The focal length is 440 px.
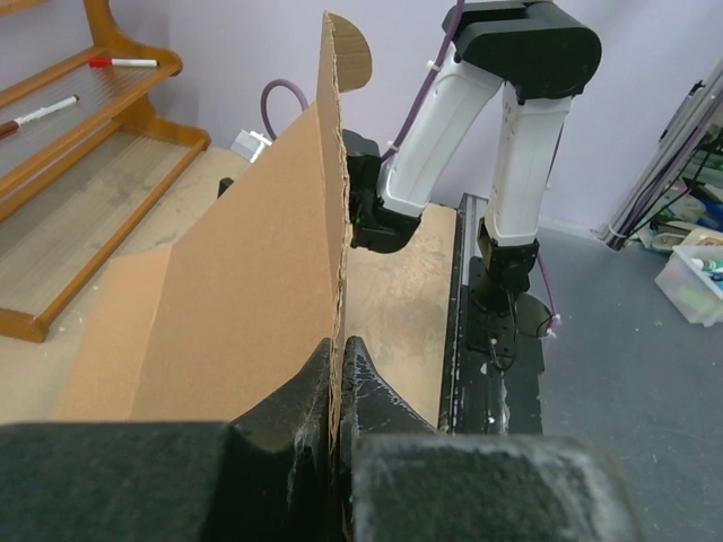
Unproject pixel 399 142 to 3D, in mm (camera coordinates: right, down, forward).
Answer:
(36, -146, 486)

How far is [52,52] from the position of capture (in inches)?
26.20

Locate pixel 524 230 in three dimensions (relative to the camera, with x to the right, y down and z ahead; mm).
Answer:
(197, -55, 548)

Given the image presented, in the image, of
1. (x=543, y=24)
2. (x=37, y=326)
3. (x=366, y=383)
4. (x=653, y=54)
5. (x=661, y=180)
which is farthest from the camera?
(x=661, y=180)

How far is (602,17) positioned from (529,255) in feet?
1.301

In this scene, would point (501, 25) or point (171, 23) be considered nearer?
point (501, 25)

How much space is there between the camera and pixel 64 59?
68.8 centimetres

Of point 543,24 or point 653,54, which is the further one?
point 653,54

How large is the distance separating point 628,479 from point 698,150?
62.5 cm

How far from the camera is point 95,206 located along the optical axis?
0.690 meters

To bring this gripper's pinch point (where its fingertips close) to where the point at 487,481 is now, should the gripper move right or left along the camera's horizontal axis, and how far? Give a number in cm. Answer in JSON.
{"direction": "right", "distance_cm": 1.7}

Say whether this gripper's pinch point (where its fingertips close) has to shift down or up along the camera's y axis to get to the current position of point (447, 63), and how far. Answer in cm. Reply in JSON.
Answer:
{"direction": "up", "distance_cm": 22.2}

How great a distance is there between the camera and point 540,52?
1.234 ft

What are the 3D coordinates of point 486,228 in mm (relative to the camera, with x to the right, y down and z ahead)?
(160, -62, 590)

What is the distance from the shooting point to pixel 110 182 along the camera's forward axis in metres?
0.737

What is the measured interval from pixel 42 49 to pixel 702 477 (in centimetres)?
107.7

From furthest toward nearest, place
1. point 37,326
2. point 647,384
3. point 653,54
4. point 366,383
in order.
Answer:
1. point 653,54
2. point 647,384
3. point 37,326
4. point 366,383

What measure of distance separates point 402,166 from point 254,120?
0.527 meters

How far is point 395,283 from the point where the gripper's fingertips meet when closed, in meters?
0.545

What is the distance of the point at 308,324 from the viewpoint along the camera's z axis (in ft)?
0.539

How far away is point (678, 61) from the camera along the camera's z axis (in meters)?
0.672

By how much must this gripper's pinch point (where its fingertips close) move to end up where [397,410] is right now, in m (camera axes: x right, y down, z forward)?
(0.014, 0.001, -0.064)

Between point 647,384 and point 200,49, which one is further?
point 200,49

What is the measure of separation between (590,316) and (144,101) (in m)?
0.870

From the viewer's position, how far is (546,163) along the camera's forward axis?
48.5 cm

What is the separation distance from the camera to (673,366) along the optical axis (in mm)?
661

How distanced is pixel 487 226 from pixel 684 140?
0.417 m
